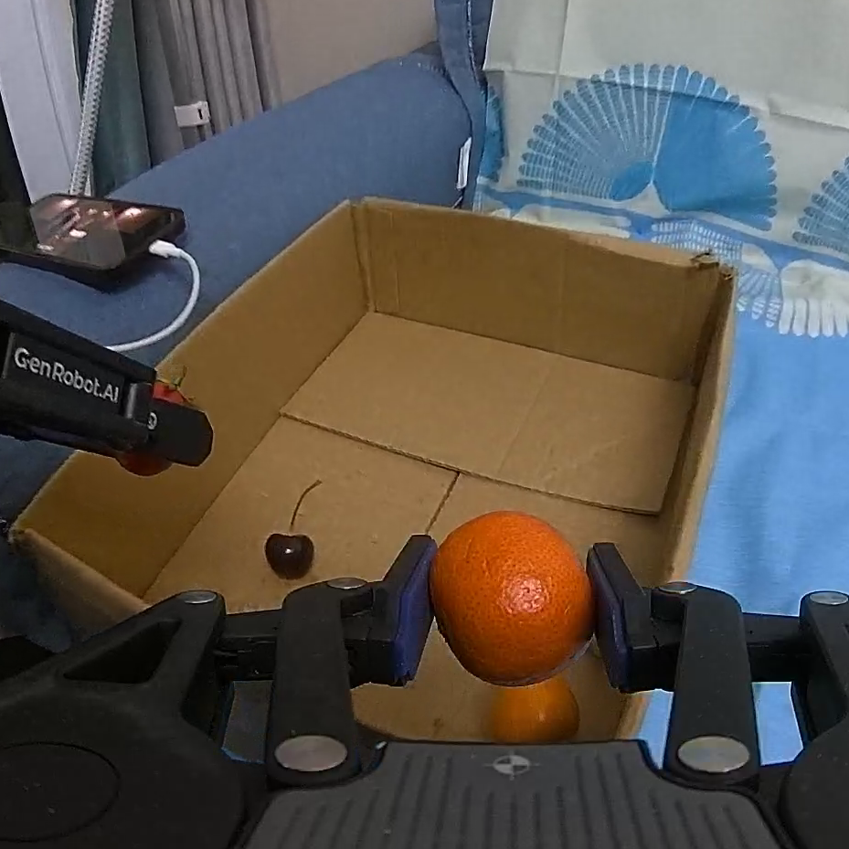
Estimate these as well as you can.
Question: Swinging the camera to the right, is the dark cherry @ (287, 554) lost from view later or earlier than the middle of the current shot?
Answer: earlier

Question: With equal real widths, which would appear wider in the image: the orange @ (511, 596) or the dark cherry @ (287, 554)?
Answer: the orange

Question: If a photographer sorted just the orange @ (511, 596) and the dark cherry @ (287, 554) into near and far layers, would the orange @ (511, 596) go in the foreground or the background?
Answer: the foreground

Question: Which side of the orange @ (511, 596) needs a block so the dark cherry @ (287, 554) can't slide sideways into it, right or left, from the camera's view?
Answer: left

